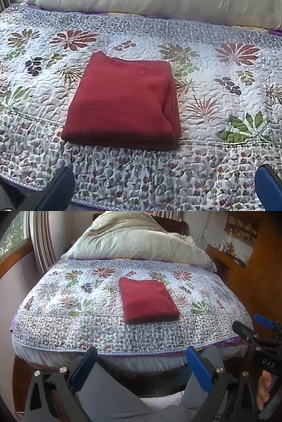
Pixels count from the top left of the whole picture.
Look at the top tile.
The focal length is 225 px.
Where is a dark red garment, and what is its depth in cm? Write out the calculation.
Location: (124, 102)
Opposite edges: (74, 95), (178, 111)
Apparent size = sqrt((178 - 74)^2 + (111 - 95)^2) = 105 px
Physical size: about 24.0 cm
Depth = focal length * physical size / apparent size = 225 * 24.0 / 105 = 51.4 cm
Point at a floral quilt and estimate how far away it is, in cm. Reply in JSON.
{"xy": [256, 117], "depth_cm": 51.5}
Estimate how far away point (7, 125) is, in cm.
43.2
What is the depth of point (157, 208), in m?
0.385
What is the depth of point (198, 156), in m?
0.443
